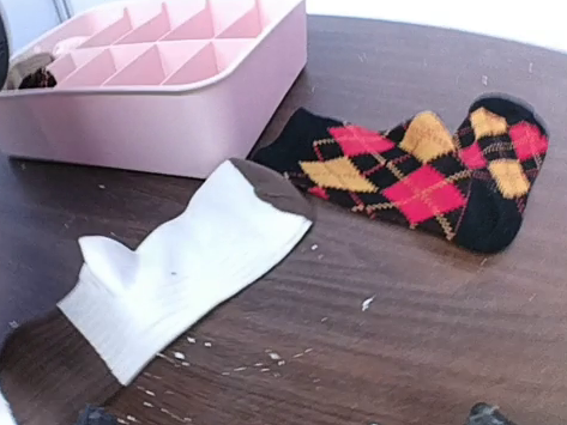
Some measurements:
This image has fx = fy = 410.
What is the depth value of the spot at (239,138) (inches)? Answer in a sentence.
The estimated depth of the spot at (239,138) from the camera is 11.3 inches.
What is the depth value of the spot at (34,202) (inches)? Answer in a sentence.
The estimated depth of the spot at (34,202) from the camera is 11.9 inches.
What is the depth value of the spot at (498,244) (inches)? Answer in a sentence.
The estimated depth of the spot at (498,244) from the camera is 8.6 inches.
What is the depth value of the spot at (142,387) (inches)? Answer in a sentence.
The estimated depth of the spot at (142,387) from the camera is 7.3 inches.
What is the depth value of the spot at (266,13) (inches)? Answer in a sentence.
The estimated depth of the spot at (266,13) from the camera is 16.6 inches.
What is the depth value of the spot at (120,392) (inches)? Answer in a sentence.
The estimated depth of the spot at (120,392) from the camera is 7.2 inches.
